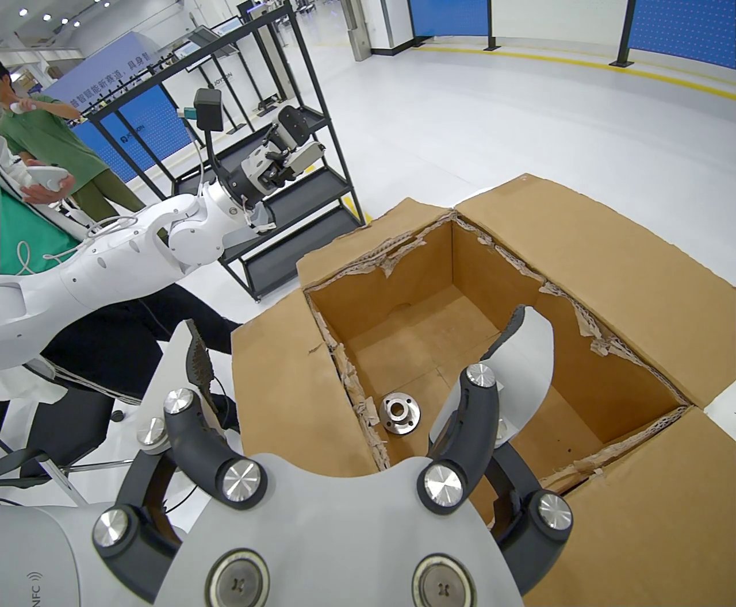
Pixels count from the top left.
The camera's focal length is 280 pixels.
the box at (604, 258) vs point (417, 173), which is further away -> point (417, 173)
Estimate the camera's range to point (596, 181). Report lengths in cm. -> 129.1 cm
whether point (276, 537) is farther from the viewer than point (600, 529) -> no
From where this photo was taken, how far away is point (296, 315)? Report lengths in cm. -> 35.1 cm
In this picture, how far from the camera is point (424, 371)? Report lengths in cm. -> 40.7 cm
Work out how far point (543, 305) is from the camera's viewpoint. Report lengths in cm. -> 27.4 cm
